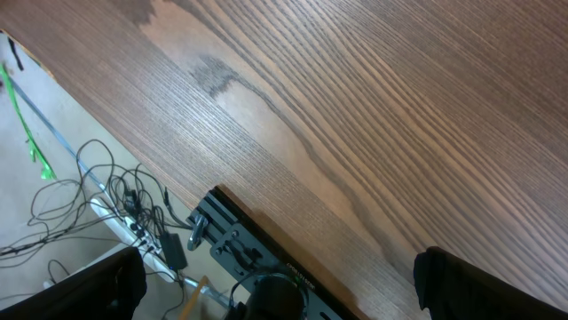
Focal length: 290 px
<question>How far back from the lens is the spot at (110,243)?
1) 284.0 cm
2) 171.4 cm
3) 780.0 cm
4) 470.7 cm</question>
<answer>2) 171.4 cm</answer>
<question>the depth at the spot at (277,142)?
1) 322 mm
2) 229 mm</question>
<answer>1) 322 mm</answer>
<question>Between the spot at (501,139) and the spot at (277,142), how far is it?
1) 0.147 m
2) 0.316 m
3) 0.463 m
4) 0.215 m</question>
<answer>4) 0.215 m</answer>
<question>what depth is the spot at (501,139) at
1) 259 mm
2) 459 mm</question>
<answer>1) 259 mm</answer>
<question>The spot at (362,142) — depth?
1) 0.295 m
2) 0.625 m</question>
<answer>1) 0.295 m</answer>
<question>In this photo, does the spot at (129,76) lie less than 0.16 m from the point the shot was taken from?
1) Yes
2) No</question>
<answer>2) No</answer>
